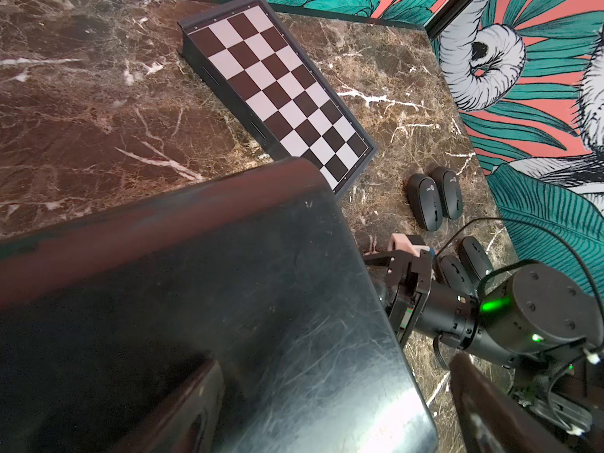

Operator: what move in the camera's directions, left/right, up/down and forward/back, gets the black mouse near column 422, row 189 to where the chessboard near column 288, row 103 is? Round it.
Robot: Left: 0.20 m; up: 0.09 m; back: 0.10 m.
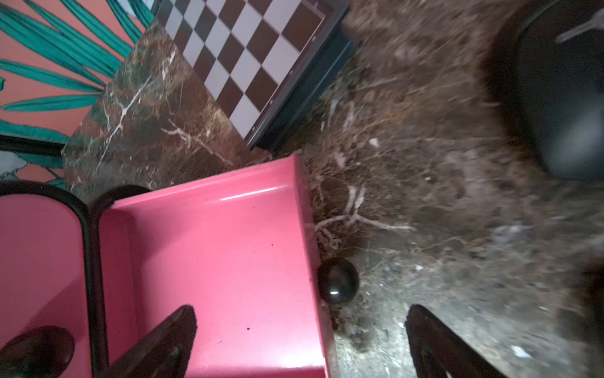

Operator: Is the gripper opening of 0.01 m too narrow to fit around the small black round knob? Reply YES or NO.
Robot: YES.
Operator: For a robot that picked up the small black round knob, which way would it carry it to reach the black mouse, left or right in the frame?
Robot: Right.
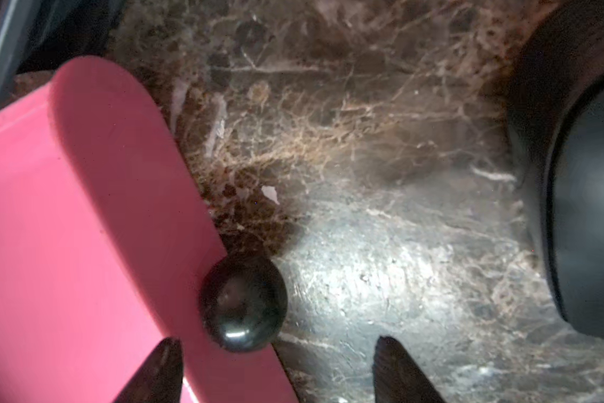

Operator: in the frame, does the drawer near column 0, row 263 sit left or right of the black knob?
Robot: Left.
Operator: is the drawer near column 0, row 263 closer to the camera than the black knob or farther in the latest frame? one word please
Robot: Farther.
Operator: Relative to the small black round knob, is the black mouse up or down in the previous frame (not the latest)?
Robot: Up.
